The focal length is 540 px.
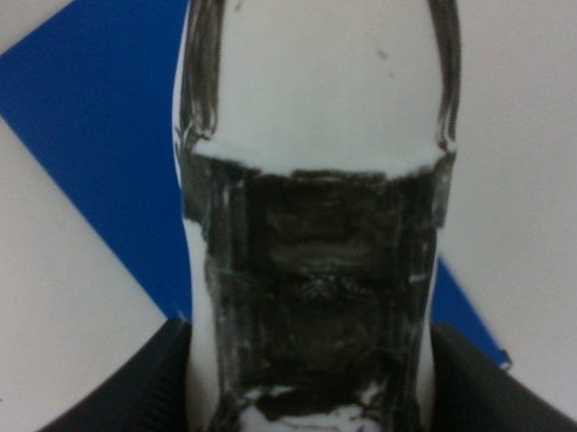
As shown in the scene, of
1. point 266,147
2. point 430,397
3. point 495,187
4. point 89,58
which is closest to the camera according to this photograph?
point 266,147

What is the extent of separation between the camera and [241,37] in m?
0.079

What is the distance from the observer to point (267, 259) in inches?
3.16

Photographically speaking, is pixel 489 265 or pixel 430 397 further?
pixel 489 265

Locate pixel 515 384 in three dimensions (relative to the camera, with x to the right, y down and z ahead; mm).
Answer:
(37, 28, 91)

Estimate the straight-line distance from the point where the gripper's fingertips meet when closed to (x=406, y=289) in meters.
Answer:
0.061

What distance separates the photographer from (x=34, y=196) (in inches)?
7.58

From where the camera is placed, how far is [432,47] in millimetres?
152

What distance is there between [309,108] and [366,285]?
0.090 feet

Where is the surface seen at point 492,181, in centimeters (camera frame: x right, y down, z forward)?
(7.4, -1.3, 20.3)

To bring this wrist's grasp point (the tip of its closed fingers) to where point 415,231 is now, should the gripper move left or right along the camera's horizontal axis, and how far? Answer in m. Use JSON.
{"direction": "right", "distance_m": 0.037}

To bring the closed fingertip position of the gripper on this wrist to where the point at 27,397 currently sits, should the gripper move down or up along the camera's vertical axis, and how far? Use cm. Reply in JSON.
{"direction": "down", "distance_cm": 3.7}

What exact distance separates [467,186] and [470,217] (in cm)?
1.2

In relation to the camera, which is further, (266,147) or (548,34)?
(548,34)

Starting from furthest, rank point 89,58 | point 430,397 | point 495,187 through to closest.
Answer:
point 495,187 > point 89,58 > point 430,397

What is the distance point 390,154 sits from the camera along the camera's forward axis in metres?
0.081

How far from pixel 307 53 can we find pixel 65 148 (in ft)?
0.454

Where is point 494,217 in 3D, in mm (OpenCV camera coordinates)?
(76, 1, 205)

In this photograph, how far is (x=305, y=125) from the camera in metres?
0.078

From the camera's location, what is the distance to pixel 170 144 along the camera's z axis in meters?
0.190

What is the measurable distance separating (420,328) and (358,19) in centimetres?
7.5

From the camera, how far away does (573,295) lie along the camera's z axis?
21.3 cm

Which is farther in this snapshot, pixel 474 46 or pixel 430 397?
pixel 474 46

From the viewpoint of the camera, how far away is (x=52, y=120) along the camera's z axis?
0.187 metres

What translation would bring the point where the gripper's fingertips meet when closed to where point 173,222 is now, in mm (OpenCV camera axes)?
(-44, -30, 77)

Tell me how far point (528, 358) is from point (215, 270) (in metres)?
0.175
